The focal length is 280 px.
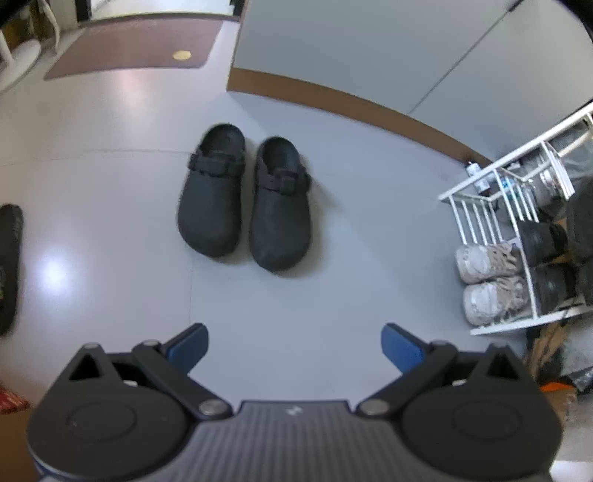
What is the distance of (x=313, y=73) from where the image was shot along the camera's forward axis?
1.763 feet

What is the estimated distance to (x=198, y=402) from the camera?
2.46 inches

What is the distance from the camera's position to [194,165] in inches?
17.28

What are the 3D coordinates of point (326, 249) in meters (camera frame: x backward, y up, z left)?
(-0.553, 0.024, -0.064)

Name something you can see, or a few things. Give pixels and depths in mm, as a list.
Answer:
- rack [493, 207]: 783 mm
- grey floor [111, 185]: 446 mm

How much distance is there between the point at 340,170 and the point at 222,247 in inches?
13.80

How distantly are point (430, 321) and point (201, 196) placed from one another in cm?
56.7

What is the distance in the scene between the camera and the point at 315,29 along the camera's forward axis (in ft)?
1.363

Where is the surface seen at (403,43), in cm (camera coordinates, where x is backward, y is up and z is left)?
(-42.2, 47.8, -23.7)

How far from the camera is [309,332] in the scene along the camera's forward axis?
1.617ft

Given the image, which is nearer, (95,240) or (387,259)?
(95,240)

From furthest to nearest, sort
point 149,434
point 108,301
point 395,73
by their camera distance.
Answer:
point 395,73 → point 108,301 → point 149,434

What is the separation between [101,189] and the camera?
1.436ft

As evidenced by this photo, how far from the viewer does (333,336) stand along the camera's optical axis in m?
0.506

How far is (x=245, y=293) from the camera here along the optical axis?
1.564 feet

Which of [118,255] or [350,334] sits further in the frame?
[350,334]

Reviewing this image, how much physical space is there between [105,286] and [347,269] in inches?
18.48

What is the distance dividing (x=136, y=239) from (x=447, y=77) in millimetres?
792
